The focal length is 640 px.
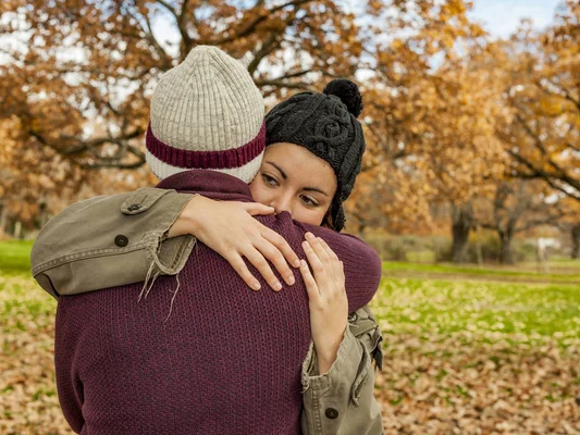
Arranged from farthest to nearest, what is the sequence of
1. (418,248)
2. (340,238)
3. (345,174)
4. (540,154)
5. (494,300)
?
(418,248) > (540,154) > (494,300) > (345,174) > (340,238)

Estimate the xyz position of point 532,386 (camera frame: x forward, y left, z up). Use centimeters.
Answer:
(775, -296, -206)

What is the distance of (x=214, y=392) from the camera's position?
4.48 ft

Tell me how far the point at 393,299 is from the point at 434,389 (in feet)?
25.2

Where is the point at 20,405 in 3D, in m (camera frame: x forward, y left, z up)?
(6.88, 2.90, -2.02)

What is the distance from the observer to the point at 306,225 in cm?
163

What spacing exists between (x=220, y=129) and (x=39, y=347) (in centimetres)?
864

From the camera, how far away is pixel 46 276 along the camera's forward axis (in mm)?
1504

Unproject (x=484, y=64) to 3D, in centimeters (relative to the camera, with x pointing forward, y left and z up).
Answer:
(2689, -824, 646)

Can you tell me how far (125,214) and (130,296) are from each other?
8.1 inches

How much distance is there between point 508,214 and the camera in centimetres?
3838

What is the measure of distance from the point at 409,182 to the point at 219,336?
633 inches

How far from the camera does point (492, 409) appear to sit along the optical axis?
707cm

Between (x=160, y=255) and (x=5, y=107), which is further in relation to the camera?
(x=5, y=107)

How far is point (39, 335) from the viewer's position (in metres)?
9.93

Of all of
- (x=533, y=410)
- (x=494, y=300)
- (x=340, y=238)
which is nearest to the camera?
(x=340, y=238)

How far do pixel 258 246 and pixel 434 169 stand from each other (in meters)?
12.8

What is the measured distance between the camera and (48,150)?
1835cm

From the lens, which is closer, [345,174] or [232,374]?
[232,374]

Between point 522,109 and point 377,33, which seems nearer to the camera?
point 377,33

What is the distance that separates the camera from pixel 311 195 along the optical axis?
2083mm

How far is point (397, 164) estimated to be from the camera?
1791cm

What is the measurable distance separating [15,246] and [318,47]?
27859 millimetres
